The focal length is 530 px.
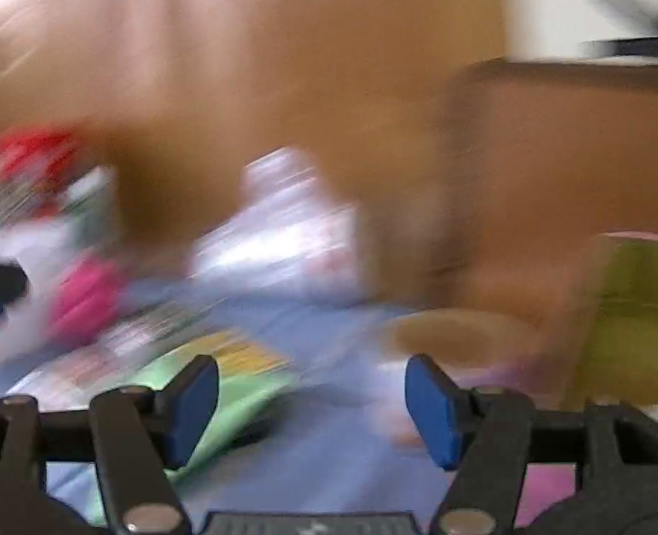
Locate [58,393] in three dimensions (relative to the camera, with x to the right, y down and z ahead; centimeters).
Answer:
(-16.8, 8.1, 29.7)

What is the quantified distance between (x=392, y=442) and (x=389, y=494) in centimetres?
4.3

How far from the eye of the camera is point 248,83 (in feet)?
1.784

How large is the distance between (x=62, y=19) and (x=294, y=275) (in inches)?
18.20

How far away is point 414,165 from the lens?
0.522m

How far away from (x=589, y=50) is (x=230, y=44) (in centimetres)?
37.3

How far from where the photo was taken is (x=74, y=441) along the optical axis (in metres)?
0.082

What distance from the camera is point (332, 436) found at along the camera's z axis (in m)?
0.297

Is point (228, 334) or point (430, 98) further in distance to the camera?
point (430, 98)

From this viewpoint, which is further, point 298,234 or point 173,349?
point 298,234

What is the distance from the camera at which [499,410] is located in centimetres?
8.7

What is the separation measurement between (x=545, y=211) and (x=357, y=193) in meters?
0.196

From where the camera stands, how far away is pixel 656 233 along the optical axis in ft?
1.372

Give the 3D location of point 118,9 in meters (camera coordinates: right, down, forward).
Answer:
(-0.253, -0.309, 0.551)

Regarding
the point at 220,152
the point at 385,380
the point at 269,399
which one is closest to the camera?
the point at 385,380

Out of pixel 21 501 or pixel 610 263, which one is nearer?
pixel 21 501

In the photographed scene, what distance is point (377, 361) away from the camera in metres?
0.286

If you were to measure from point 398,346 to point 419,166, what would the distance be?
0.904 feet

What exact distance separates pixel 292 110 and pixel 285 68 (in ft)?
0.147

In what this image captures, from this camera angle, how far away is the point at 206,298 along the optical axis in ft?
1.666

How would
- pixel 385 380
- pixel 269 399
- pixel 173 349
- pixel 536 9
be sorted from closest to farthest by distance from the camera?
1. pixel 385 380
2. pixel 269 399
3. pixel 173 349
4. pixel 536 9

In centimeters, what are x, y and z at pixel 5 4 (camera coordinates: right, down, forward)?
(-45.8, -36.7, 58.1)

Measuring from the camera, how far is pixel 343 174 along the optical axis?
0.549m
